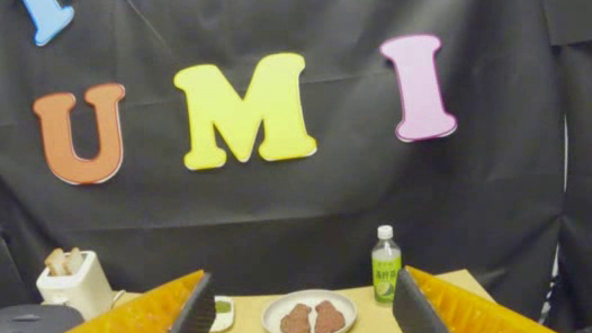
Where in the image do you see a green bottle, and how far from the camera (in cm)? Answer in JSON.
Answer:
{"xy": [386, 266], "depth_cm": 71.8}

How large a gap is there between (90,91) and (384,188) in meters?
0.88

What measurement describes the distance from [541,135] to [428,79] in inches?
16.61

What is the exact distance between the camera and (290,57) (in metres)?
0.94

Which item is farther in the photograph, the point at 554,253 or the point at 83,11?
the point at 554,253

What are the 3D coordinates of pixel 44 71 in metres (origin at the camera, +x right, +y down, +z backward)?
(-0.739, -0.298, -0.838)

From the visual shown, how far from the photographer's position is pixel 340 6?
3.053ft

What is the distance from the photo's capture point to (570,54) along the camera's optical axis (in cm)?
81.6

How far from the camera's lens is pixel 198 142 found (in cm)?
95.1

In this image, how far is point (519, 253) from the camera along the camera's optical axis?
3.143 feet

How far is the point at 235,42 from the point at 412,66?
19.59 inches

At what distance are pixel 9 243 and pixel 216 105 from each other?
2.698 feet

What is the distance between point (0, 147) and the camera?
2.682 ft

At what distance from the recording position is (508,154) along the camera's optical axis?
0.93 metres

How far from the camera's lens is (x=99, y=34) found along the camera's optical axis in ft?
2.84

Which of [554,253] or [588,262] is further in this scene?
[554,253]

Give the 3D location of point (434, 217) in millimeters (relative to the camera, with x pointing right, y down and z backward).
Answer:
(390, 169, -961)

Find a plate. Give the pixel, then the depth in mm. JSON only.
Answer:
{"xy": [307, 317], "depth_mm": 729}
